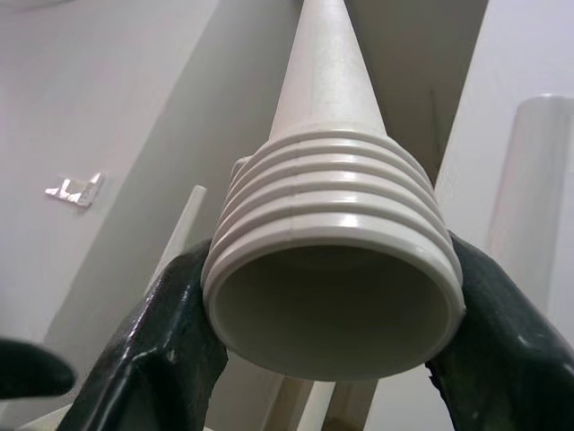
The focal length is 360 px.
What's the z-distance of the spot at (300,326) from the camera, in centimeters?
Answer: 7.9
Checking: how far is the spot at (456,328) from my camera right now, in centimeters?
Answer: 6.4
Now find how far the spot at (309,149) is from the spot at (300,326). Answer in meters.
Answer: 0.038
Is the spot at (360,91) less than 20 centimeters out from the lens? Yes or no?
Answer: Yes
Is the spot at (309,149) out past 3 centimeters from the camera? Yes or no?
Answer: Yes
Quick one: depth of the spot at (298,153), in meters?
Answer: 0.067
